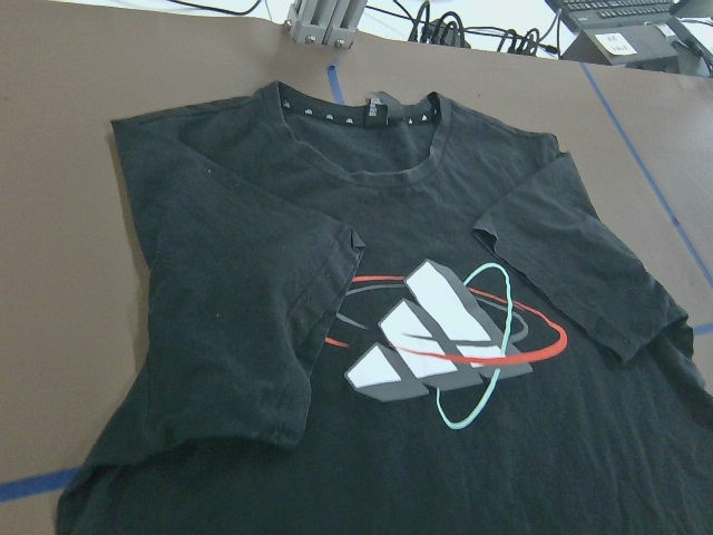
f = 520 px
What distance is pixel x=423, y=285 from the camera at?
I'd say 436 mm.
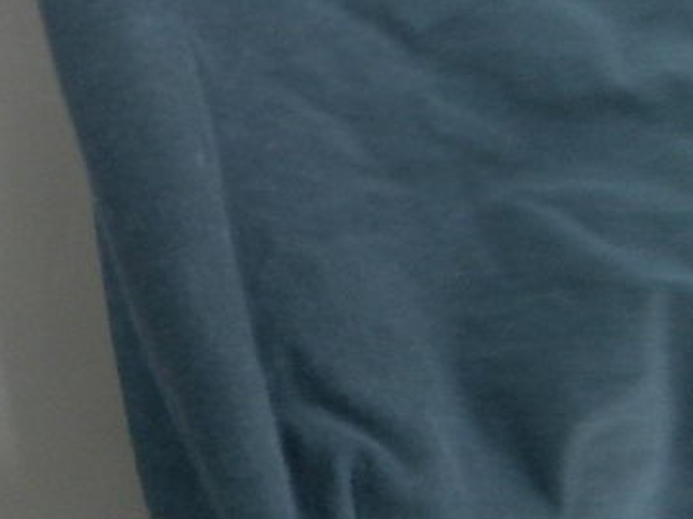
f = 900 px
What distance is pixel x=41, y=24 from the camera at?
I'd say 177 mm.
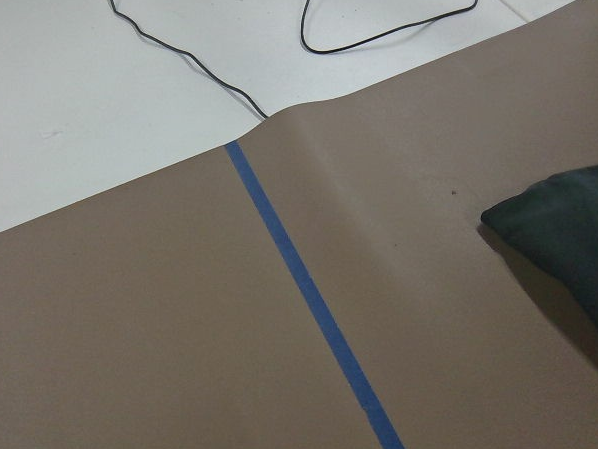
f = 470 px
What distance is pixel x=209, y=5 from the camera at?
I'd say 616 mm.
